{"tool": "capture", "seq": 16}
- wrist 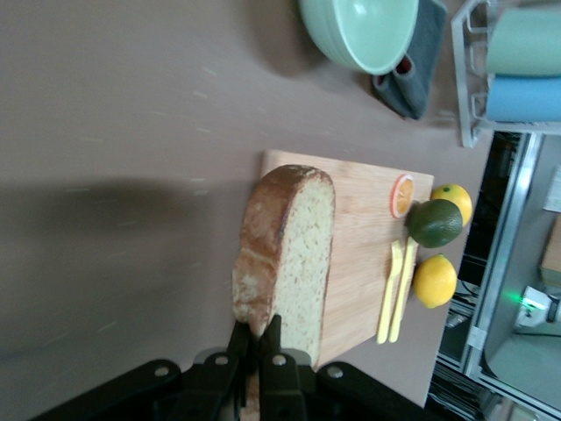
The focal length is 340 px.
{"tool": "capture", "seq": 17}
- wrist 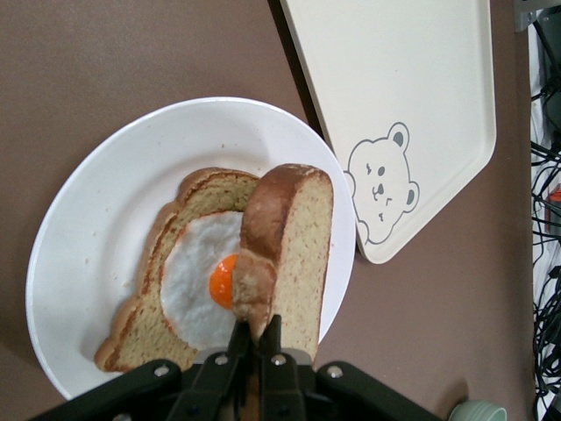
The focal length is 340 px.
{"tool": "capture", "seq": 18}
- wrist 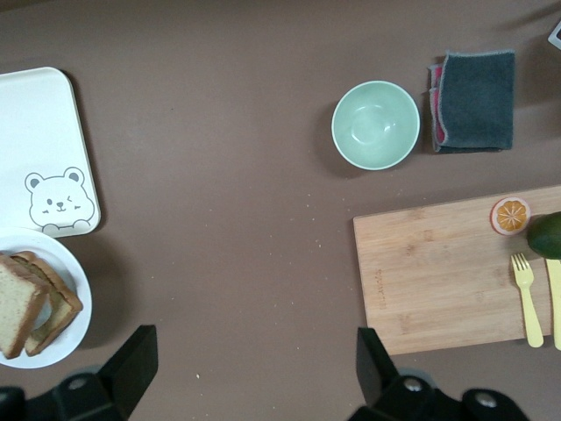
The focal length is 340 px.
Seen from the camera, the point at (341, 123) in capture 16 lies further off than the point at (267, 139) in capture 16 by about 6 cm.
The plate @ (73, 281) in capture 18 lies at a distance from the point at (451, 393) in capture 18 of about 65 cm.
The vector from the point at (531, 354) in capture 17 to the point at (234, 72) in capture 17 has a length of 94 cm.
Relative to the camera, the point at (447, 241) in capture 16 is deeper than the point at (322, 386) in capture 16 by 34 cm.
